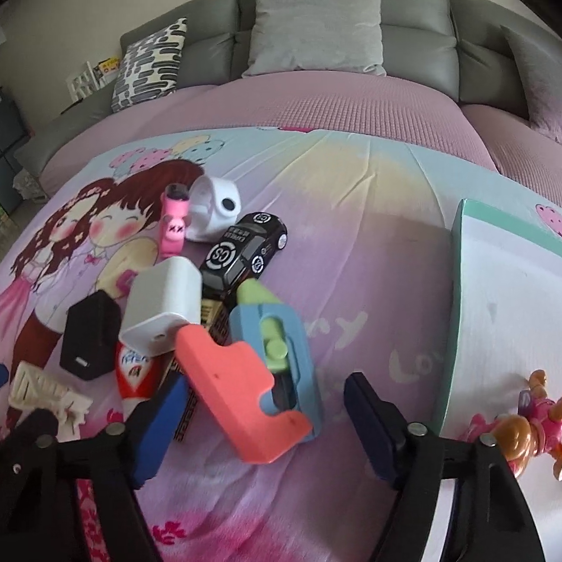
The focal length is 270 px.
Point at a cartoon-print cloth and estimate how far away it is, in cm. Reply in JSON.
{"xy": [367, 209], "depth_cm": 17.7}
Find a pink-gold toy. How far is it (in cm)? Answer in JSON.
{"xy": [175, 198], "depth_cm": 16.4}
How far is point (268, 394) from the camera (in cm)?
11.4
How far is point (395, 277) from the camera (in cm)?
14.7
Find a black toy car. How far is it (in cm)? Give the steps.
Location: (249, 244)
Edge pixels: (220, 239), (260, 273)
Size in pixels = sqrt((260 - 220)^2 + (273 - 239)^2) = 52 px
True size: about 3.2 cm
Distance = focal length * true size / size in pixels = 270 * 3.2 / 52 = 16.6 cm
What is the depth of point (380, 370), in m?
0.123
